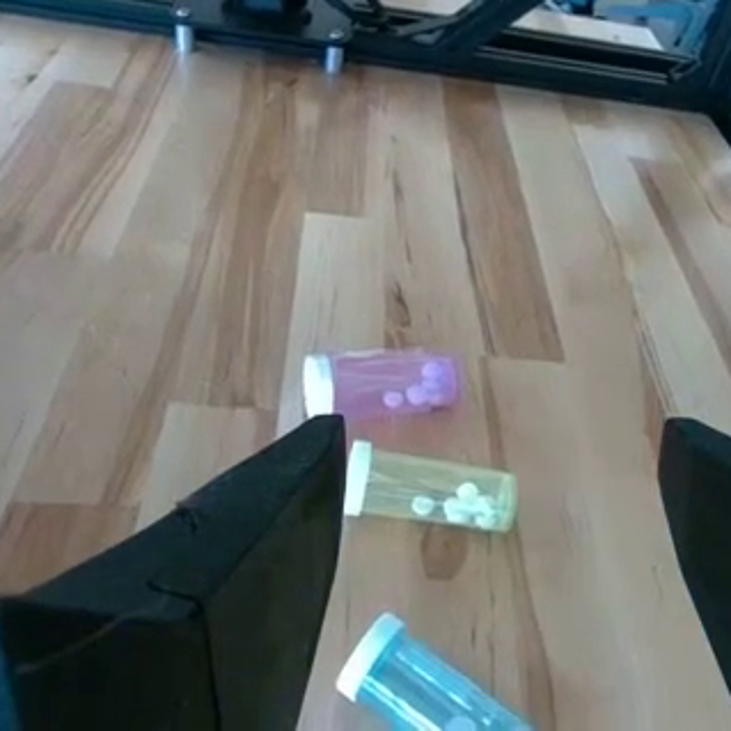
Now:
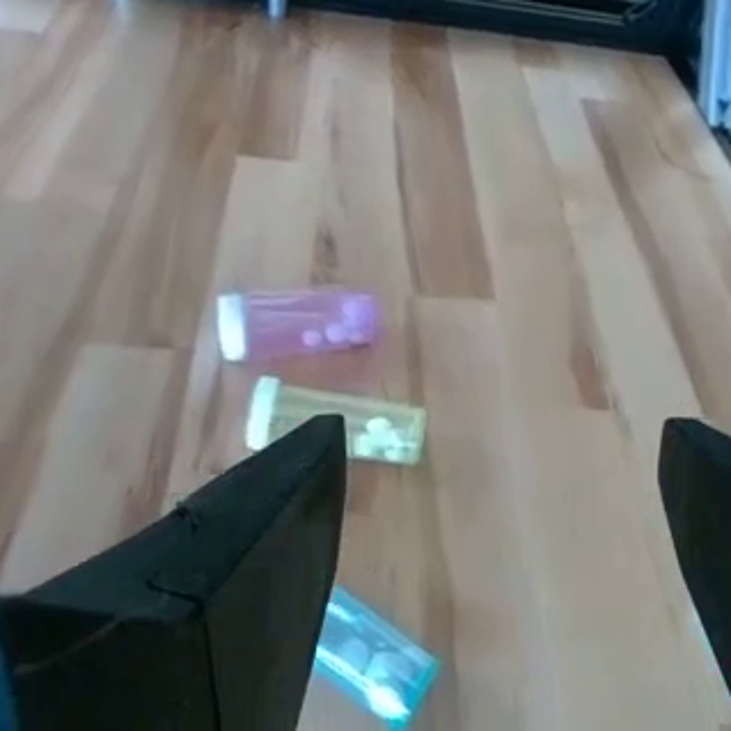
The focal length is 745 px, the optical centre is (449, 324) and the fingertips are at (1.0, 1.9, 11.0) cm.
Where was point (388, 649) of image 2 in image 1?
[494, 726]
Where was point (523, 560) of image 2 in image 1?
[616, 631]
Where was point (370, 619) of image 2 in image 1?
[474, 694]
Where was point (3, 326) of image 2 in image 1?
[90, 385]
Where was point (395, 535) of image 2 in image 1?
[490, 604]
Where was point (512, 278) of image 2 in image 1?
[580, 339]
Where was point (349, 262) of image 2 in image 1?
[421, 320]
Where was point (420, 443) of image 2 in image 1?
[510, 510]
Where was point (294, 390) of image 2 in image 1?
[386, 455]
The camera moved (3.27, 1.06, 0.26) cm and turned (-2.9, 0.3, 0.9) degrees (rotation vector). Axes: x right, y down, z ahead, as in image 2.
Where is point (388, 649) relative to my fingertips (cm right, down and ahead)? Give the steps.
Same point in image 1: (494, 726)
Lens distortion: small
Corrected for the turn = (494, 726) rotated by (2.9, -0.3, -0.9) degrees = (495, 678)
Shift in x = 495 − 388 = 107 px
Pixels from centre = 495 − 449 = 46 px
Depth = (focal length × move right − pixels from centre × move ahead) ÷ shift = (745 × 3.27 − 46 × 0.26) ÷ 107 = (2436.15 − 11.96) ÷ 107 = 2424.19 ÷ 107 = 22.7 cm
Right of the camera = (x − centre x) × depth ÷ focal length = (388 − 449) × 22.7 ÷ 745 = -1.9 cm
Down from the camera = (y − centre y) × depth ÷ focal length = (649 − 324) × 22.7 ÷ 745 = 9.9 cm
From the fingertips = (right, down, depth) − fingertips = (-1.9, 9.9, 22.7) − (1.0, 1.9, 11.0) = (-2.9, 8.0, 11.7) cm
Between the fingers? no
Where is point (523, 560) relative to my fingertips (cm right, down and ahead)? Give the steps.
Same point in image 1: (616, 631)
Lens distortion: small
Corrected for the turn = (616, 631) rotated by (2.9, -0.3, -0.9) degrees = (613, 585)
Shift in x = 613 − 523 = 90 px
Pixels from centre = 613 − 449 = 164 px
Depth = (focal length × move right − pixels from centre × move ahead) ÷ shift = (745 × 3.27 − 164 × 0.26) ÷ 90 = (2436.15 − 42.64) ÷ 90 = 2393.51 ÷ 90 = 26.6 cm
Right of the camera = (x − centre x) × depth ÷ focal length = (523 − 449) × 26.6 ÷ 745 = 2.6 cm
Down from the camera = (y − centre y) × depth ÷ focal length = (560 − 324) × 26.6 ÷ 745 = 8.4 cm
From the fingertips = (right, down, depth) − fingertips = (2.6, 8.4, 26.6) − (1.0, 1.9, 11.0) = (1.6, 6.5, 15.6) cm
Between the fingers? no
